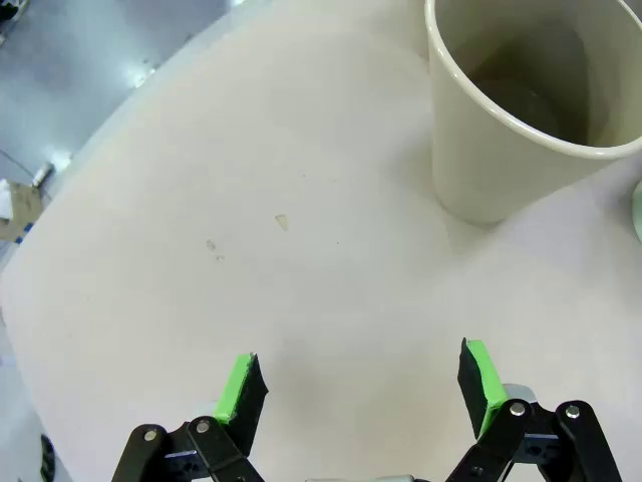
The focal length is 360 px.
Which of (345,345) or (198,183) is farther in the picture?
(198,183)

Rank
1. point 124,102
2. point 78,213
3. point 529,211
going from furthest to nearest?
1. point 124,102
2. point 78,213
3. point 529,211

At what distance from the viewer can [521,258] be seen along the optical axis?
0.727 ft

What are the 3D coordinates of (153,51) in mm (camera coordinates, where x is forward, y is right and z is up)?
(1534, -855, 998)

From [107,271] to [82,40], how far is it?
1.955 m

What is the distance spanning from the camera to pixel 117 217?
297 millimetres

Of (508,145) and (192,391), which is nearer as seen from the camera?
(508,145)

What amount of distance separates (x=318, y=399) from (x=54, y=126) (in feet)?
7.178

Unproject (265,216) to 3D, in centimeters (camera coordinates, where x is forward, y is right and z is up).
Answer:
(26.5, -4.1, 2.3)

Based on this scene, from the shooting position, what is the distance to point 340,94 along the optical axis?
26.7 centimetres

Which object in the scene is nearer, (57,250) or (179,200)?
(179,200)

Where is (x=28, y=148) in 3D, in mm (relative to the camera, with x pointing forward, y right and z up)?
(1536, -1668, 566)

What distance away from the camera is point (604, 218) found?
0.210 metres

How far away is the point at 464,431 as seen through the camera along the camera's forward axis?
21.3cm

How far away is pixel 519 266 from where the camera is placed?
221mm

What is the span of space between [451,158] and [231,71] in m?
0.233

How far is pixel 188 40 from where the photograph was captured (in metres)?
1.492

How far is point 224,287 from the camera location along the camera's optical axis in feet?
0.867

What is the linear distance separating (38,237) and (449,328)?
42.2 cm

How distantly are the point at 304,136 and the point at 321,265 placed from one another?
0.326 feet

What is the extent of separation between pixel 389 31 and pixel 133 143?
0.254 metres

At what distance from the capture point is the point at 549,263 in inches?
8.53

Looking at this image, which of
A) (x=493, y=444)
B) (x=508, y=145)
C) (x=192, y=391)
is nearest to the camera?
(x=493, y=444)
